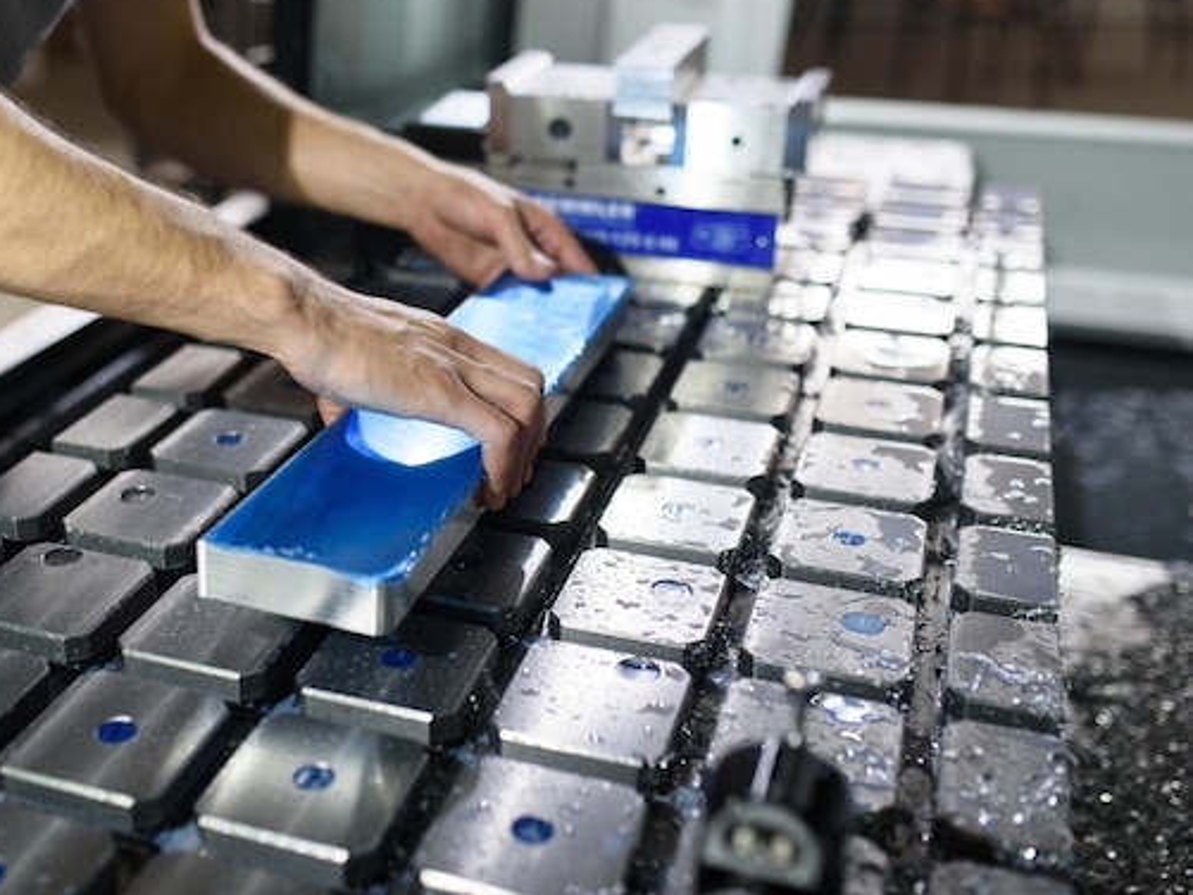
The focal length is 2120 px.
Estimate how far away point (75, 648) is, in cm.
111.9
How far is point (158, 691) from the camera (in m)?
1.09
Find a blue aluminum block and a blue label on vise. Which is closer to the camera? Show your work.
Blue aluminum block: pixel (394, 477), depth ≈ 118.8 cm
Blue label on vise: pixel (667, 229), depth ≈ 164.7 cm
Comparison: 118.8 < 164.7
Answer: blue aluminum block
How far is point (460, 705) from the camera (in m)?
1.08
